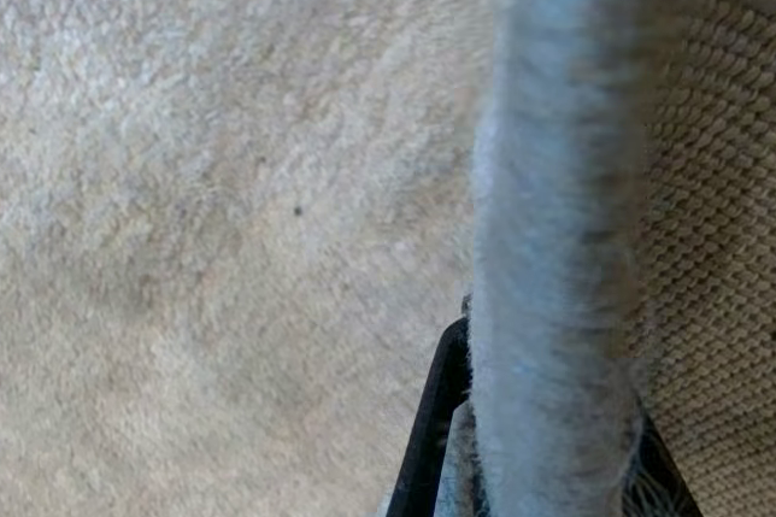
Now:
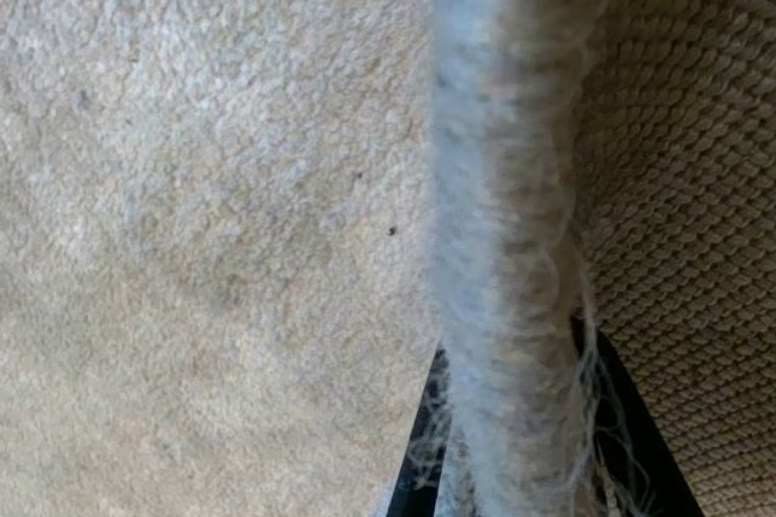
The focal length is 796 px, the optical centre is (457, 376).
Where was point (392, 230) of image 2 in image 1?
[297, 211]
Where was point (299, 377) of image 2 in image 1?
[217, 375]
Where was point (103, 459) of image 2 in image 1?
[15, 501]
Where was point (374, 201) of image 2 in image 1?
[278, 184]
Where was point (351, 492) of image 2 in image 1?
[277, 492]
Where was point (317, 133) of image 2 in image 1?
[219, 122]
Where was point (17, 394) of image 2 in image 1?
out of view
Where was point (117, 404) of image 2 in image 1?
[29, 435]
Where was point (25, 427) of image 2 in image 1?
out of view
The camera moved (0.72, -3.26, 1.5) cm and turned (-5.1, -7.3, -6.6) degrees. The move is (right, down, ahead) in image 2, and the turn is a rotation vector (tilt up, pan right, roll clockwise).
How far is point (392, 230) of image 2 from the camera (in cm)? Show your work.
Same point in image 1: (297, 211)
Lens distortion: small
Corrected for the turn = (297, 211) rotated by (5.1, 7.3, 6.6) degrees = (422, 127)
Shift in y = 127 - 230 = -103 px
Pixels from centre = 127 - 376 = -249 px
Depth = (focal length * move down - pixels from centre * move ahead) / shift = (796 * (-3.26) - (-249) * 1.5) / (-103) = (-2594.96 - (-373.5)) / (-103) = -2221.46 / (-103) = 21.6 cm
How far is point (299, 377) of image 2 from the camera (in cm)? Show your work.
Same point in image 1: (217, 375)
Lens distortion: small
Corrected for the turn = (217, 375) rotated by (5.1, 7.3, 6.6) degrees = (329, 284)
Shift in y = 284 - 377 = -93 px
Pixels from centre = 284 - 376 = -92 px
Depth = (focal length * move down - pixels from centre * move ahead) / shift = (796 * (-3.26) - (-92) * 1.5) / (-93) = (-2594.96 - (-138)) / (-93) = -2456.96 / (-93) = 26.4 cm
